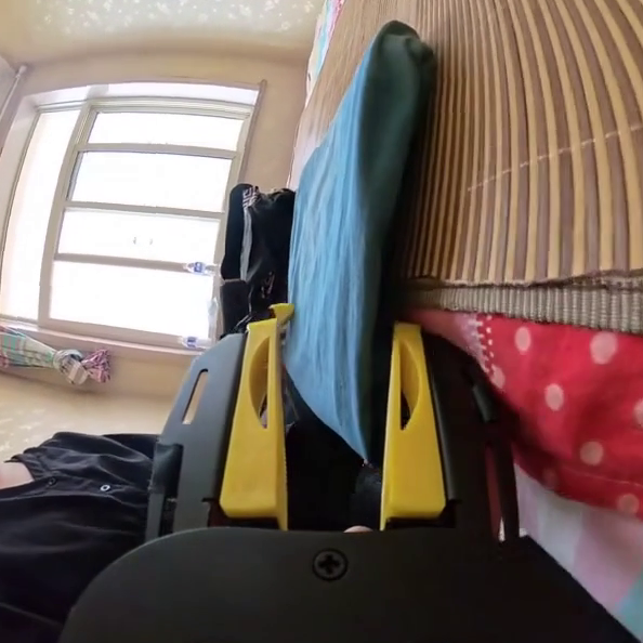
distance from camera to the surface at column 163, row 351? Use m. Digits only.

2.07

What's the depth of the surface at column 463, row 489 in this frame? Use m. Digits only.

0.06

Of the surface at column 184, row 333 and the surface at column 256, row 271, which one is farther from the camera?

surface at column 184, row 333

